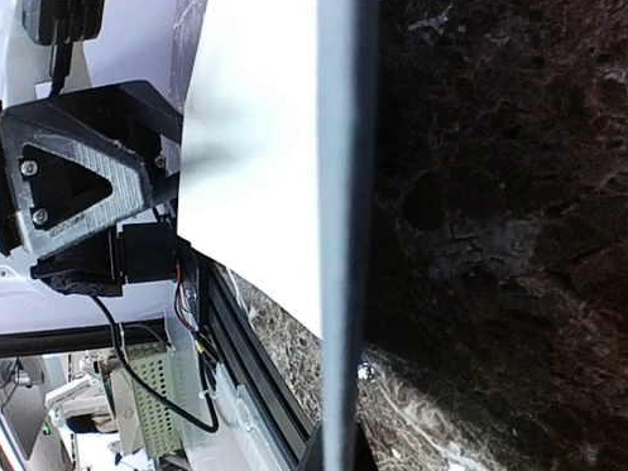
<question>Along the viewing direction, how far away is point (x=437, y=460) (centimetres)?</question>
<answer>11.8 cm</answer>
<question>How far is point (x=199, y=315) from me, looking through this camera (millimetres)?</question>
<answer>378 mm</answer>
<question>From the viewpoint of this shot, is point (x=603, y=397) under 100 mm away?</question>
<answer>yes</answer>
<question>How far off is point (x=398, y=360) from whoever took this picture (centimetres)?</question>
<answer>13.3 cm</answer>
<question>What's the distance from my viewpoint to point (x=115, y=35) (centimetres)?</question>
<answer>49.0 cm</answer>
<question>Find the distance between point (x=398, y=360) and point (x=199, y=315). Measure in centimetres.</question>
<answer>27.9 cm</answer>
